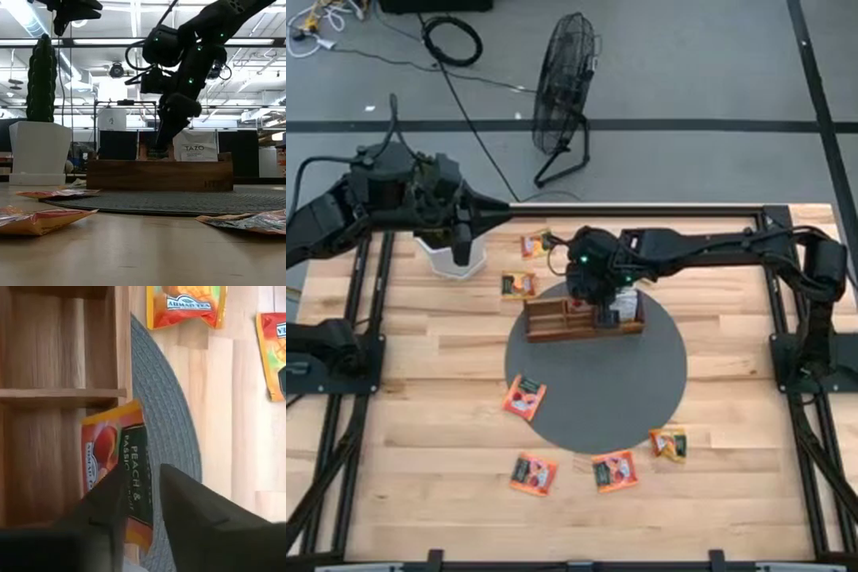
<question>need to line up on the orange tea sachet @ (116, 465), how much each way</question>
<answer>1.2cm left, 0.8cm up.</answer>
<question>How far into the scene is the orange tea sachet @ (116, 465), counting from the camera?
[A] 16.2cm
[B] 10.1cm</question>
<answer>B</answer>
